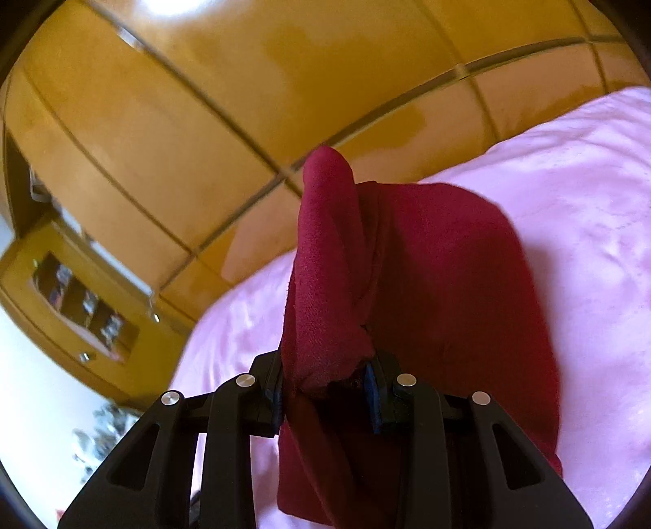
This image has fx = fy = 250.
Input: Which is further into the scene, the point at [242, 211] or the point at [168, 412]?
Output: the point at [242, 211]
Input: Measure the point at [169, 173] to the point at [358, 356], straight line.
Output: 21.6 inches
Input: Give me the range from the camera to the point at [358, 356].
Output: 3.5 inches
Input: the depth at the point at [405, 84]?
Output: 11.5 inches
